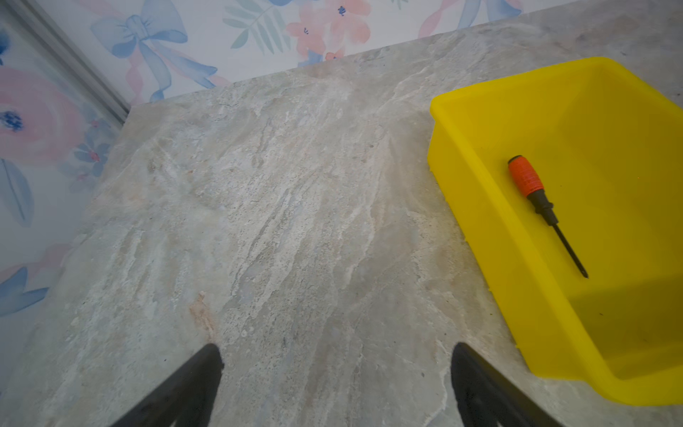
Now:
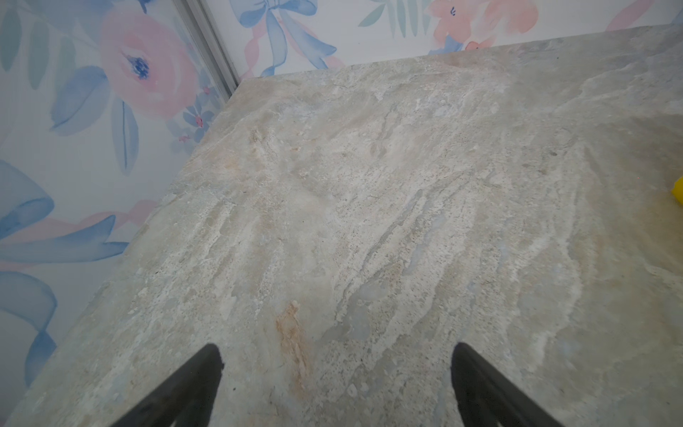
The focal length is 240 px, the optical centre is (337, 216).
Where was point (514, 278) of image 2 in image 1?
[340, 237]
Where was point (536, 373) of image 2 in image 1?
[345, 289]
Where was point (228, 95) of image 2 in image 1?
[121, 123]
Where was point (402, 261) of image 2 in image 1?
[274, 243]
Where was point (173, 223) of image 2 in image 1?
[89, 260]
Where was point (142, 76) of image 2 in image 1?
[16, 128]
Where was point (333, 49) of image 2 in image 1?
[214, 69]
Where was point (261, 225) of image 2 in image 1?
[169, 243]
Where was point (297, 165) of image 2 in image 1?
[194, 185]
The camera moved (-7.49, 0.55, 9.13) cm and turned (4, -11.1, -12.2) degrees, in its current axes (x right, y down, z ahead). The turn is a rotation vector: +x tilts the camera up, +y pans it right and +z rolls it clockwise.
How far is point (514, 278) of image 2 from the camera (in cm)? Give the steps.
Same point in image 1: (340, 237)
Lens distortion: small
Without the rotation = (340, 237) rotated by (-4, 11.1, 12.2) degrees = (381, 260)
Disparity in x = 381 - 514 = -133 px
Pixels from centre = 381 - 337 = 44 px
Depth = (focal length · move right - pixels from centre · move ahead) / disparity = (240 · (-7.49) - 44 · 9.13) / (-133) = (-1797.6 - 401.72) / (-133) = -2199.32 / (-133) = 16.5 cm
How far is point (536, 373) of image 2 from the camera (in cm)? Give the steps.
Same point in image 1: (345, 289)
Lens distortion: small, but non-square pixels can throw off triangulation
Depth by eye ≈ 13.3 cm
